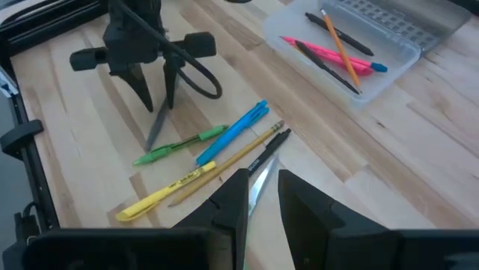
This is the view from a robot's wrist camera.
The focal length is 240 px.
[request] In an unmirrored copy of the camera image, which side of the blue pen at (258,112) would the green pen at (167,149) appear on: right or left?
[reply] left
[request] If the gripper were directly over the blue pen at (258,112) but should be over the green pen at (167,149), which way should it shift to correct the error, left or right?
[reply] left
